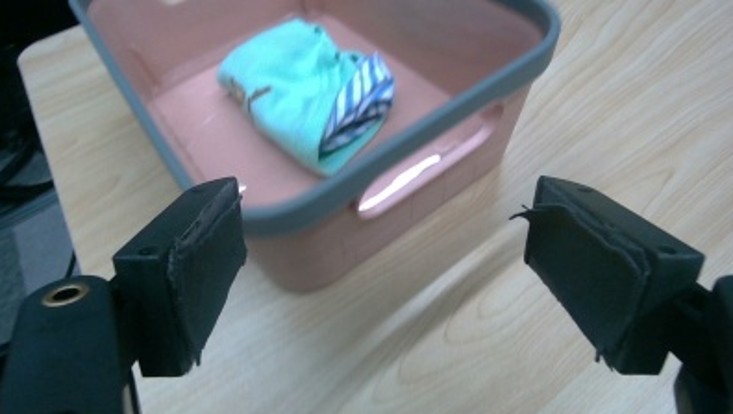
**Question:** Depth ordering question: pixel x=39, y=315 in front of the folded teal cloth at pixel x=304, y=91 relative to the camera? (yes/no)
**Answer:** Yes.

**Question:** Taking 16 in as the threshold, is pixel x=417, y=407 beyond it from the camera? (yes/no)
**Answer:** No.

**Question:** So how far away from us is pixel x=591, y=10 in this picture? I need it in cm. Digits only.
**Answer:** 34.6

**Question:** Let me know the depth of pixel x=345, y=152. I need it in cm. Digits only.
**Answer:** 25.7

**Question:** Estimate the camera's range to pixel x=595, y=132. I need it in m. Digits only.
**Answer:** 0.268

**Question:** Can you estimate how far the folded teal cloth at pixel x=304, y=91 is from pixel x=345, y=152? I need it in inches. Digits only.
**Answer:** 2.0

